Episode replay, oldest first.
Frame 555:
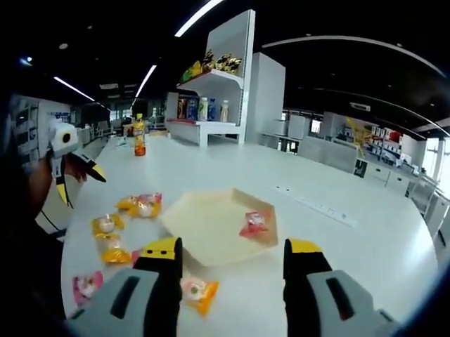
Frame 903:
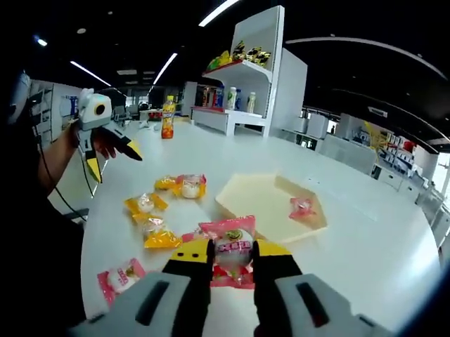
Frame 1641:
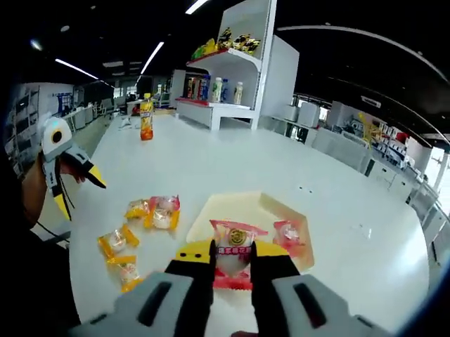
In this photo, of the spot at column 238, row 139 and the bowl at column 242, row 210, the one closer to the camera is the bowl at column 242, row 210.
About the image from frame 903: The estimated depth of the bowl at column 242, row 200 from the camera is 11.3 in.
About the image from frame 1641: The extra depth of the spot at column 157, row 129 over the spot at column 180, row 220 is 21.2 in.
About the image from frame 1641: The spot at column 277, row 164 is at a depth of 21.9 in.
